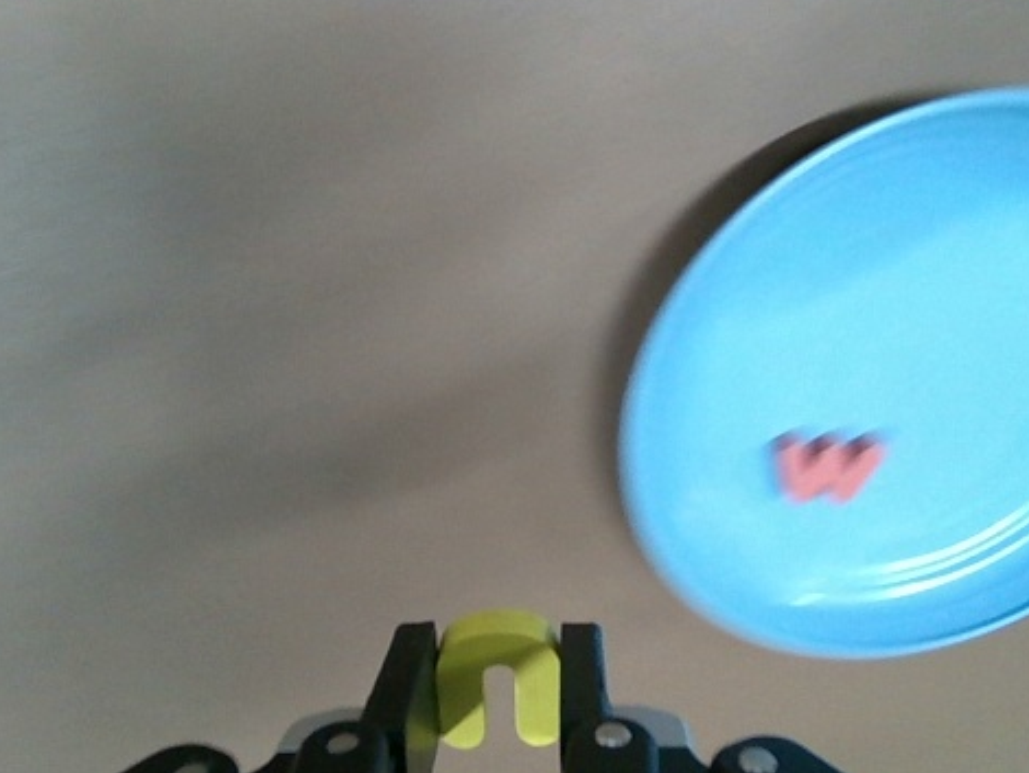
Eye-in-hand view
Q1. Who's closer to the camera, the blue plate at (988,266) or the yellow lower-case letter at (500,638)?
A1. the yellow lower-case letter

Q2. So how far away from us is the red letter at (828,469) in this picture?
A2. approx. 28.2 centimetres

Q3. How long is the red letter at (828,469) please?
A3. approx. 3.5 centimetres

Q4. Could you work out the distance between the yellow lower-case letter at (500,638) and the red letter at (828,469)?
A4. approx. 16.8 centimetres

